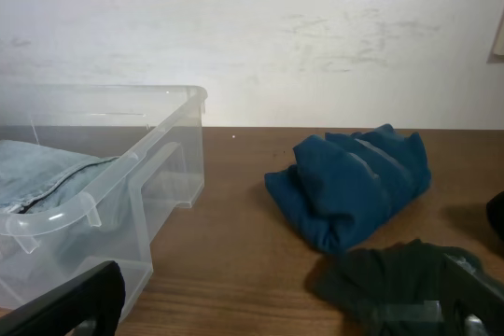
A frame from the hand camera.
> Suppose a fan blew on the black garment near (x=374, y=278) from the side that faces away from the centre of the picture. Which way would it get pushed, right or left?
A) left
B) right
A
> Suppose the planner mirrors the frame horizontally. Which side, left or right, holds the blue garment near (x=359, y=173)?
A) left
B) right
A
